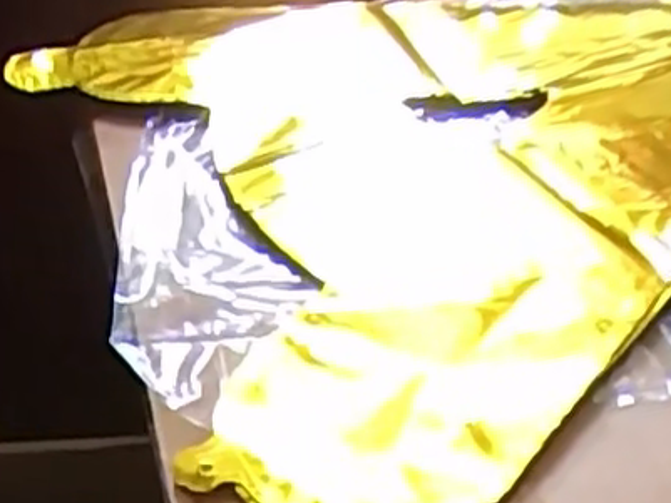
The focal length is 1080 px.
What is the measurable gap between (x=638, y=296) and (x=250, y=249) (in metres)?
0.163

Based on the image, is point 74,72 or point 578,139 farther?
point 74,72

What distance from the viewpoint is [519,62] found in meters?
0.588

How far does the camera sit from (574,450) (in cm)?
38.8

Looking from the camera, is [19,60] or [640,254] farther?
[19,60]

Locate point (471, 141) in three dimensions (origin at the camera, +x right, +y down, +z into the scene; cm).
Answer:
(6.7, -5.5, 54.7)

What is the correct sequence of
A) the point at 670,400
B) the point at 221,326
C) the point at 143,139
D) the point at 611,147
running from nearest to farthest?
the point at 670,400, the point at 221,326, the point at 611,147, the point at 143,139

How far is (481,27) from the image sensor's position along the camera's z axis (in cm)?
65.2

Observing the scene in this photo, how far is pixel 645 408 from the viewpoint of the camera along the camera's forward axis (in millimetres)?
401

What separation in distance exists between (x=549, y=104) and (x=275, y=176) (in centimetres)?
14.5

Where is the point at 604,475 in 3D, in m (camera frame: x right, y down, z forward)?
(0.090, 0.076, 0.378)

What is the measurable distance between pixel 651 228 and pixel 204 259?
0.624 feet

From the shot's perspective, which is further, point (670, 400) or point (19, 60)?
point (19, 60)

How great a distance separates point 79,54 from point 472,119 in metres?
0.240

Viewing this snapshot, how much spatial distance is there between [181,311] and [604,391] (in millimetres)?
172

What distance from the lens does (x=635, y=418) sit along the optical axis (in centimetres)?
39.7

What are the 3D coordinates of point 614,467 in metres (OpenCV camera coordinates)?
(0.094, 0.073, 0.381)

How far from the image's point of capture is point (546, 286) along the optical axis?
443 millimetres

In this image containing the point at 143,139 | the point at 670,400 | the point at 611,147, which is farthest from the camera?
the point at 143,139

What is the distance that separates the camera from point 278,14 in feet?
2.143

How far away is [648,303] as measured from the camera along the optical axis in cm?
43.1

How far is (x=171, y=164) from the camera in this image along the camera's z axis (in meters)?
0.530

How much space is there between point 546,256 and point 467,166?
0.092 meters
